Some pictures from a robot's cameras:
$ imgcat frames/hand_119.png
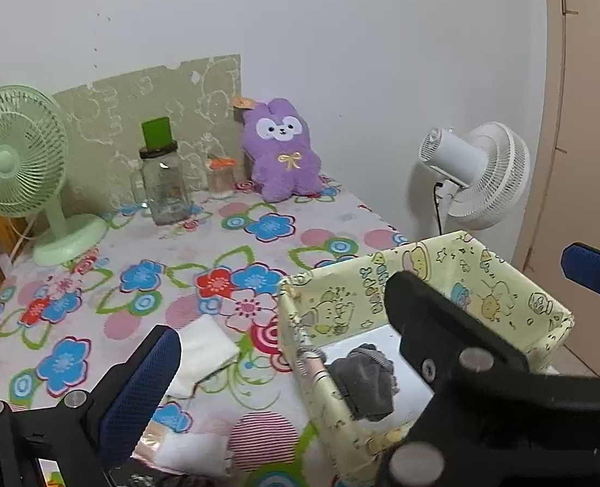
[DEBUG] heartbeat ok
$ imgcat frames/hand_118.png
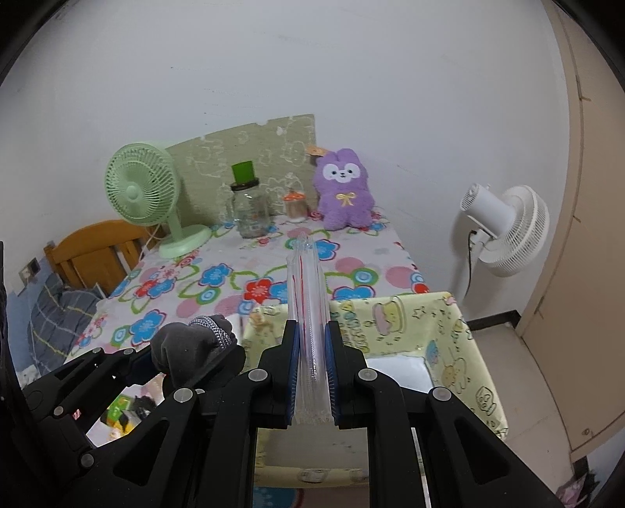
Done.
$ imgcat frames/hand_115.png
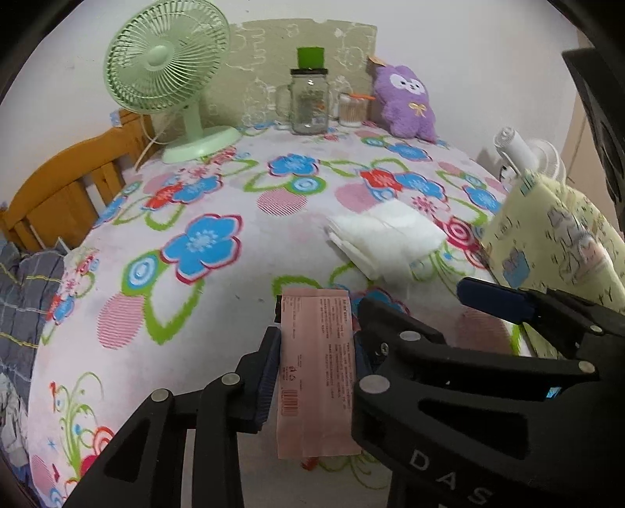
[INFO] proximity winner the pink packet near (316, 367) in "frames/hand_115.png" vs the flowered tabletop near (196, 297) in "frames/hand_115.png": The pink packet
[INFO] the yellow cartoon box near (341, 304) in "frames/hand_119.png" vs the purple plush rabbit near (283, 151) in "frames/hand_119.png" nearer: The yellow cartoon box
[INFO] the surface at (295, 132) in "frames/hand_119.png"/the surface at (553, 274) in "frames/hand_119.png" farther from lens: The surface at (553, 274) in "frames/hand_119.png"
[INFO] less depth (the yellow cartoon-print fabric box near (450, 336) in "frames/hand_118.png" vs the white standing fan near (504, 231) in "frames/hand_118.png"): The yellow cartoon-print fabric box
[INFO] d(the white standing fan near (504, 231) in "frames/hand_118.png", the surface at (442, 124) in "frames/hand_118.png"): 35.0 cm
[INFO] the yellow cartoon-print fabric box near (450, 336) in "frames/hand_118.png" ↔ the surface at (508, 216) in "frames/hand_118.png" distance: 54.4 cm
